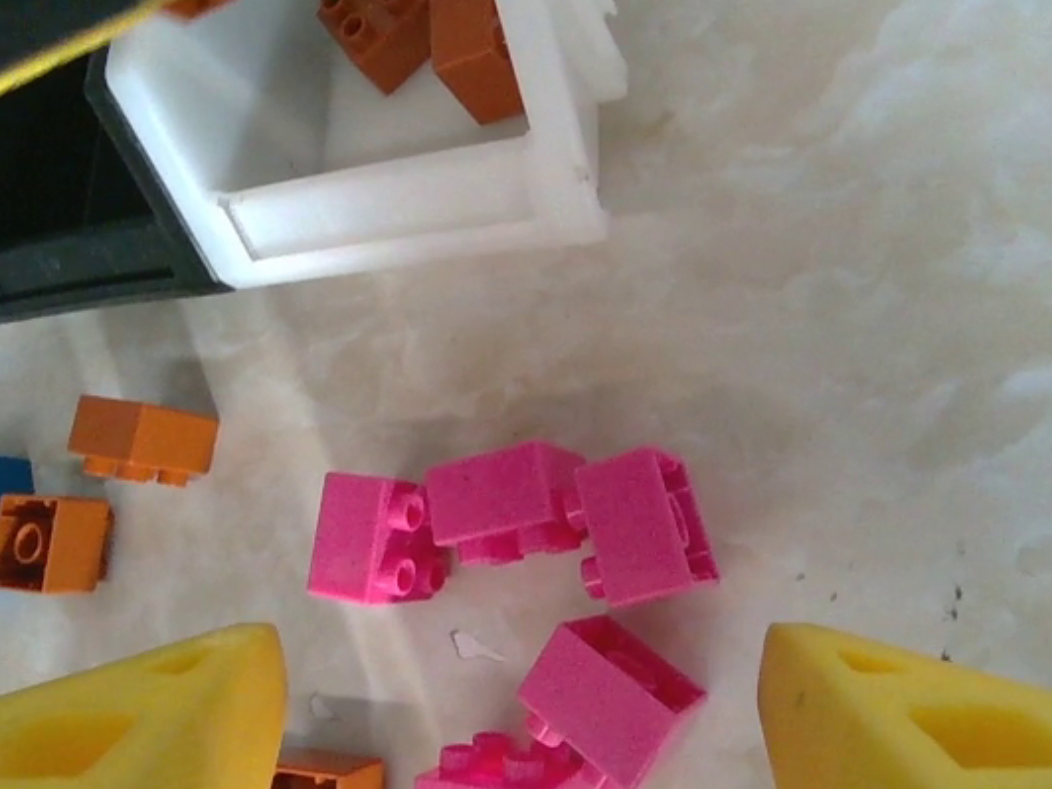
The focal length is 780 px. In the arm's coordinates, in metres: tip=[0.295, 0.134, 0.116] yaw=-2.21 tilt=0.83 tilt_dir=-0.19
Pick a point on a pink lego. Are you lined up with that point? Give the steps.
Pink lego: at (600, 693)
Where the gripper would land if lowered straight down: (712, 628)
Offset right in the picture ≈ -0.018 m
Offset up in the picture ≈ -0.012 m
Picture right, in the arm's axes = (cos(yaw), sin(yaw)) = (cos(-2.21), sin(-2.21)) = (-0.597, -0.803)
Picture up, in the arm's axes = (-sin(yaw), cos(yaw)) = (0.803, -0.597)
Move = offset right × picture right + offset up × picture up = -0.018 × (-0.597, -0.803) + (-0.012) × (0.803, -0.597) = (0.001, 0.022) m
Target = tip + move = (0.295, 0.134) + (0.001, 0.022) = (0.296, 0.156) m
Distance to move = √(0.001² + 0.022²) = 0.022 m
Lined up (within 0.02 m)? 0.022 ≥ 0.02, so no
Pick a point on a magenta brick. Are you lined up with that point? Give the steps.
Magenta brick: at (633, 505)
Where the gripper would land if lowered straight down: (712, 628)
Offset right in the picture ≈ -0.008 m
Offset up in the picture ≈ 0.026 m
Picture right, in the arm's axes = (cos(yaw), sin(yaw)) = (cos(-2.21), sin(-2.21)) = (-0.597, -0.803)
Picture up, in the arm's axes = (-sin(yaw), cos(yaw)) = (0.803, -0.597)
Move = offset right × picture right + offset up × picture up = -0.008 × (-0.597, -0.803) + 0.026 × (0.803, -0.597) = (0.026, -0.009) m
Target = tip + move = (0.295, 0.134) + (0.026, -0.009) = (0.321, 0.125) m
Distance to move = √(0.026² + (-0.009)²) = 0.028 m
Lined up (within 0.02 m)? 0.028 ≥ 0.02, so no
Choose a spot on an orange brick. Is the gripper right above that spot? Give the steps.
Orange brick: at (125, 439)
Where the gripper would land if lowered straight down: (712, 628)
Offset right in the picture ≈ -0.168 m
Offset up in the picture ≈ 0.053 m
Picture right, in the arm's axes = (cos(yaw), sin(yaw)) = (cos(-2.21), sin(-2.21)) = (-0.597, -0.803)
Picture up, in the arm's axes = (-sin(yaw), cos(yaw)) = (0.803, -0.597)
Move = offset right × picture right + offset up × picture up = -0.168 × (-0.597, -0.803) + 0.053 × (0.803, -0.597) = (0.143, 0.103) m
Target = tip + move = (0.295, 0.134) + (0.143, 0.103) = (0.438, 0.237) m
Distance to move = √(0.143² + 0.103²) = 0.176 m
Lined up (within 0.02 m)? 0.176 ≥ 0.02, so no
